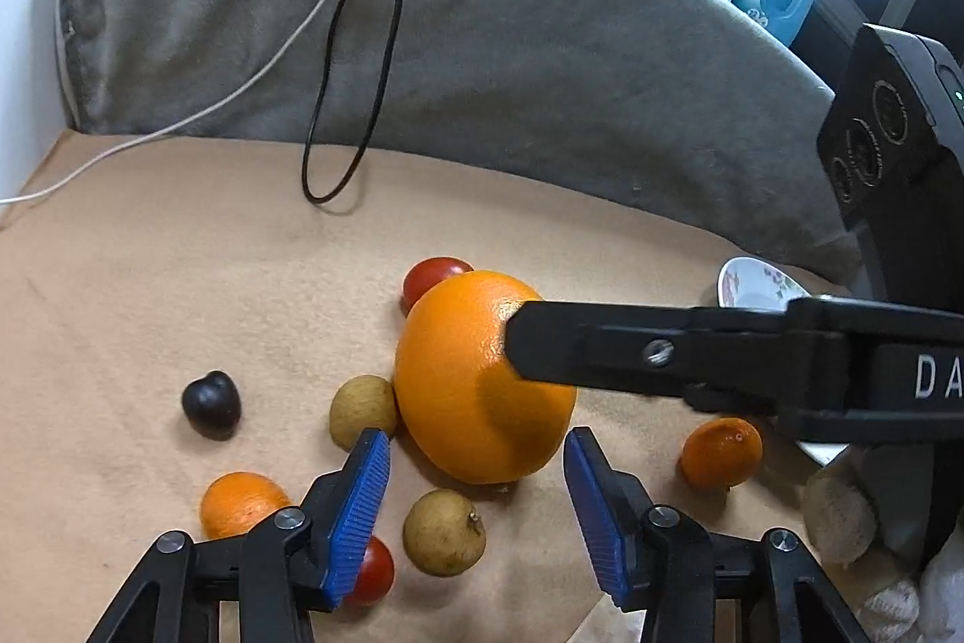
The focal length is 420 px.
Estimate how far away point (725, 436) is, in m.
0.164
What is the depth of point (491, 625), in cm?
12.0
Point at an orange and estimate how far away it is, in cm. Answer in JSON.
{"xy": [487, 425], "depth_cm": 12.2}
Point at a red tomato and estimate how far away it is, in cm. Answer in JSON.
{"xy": [377, 570], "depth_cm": 11.0}
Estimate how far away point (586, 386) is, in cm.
9.4
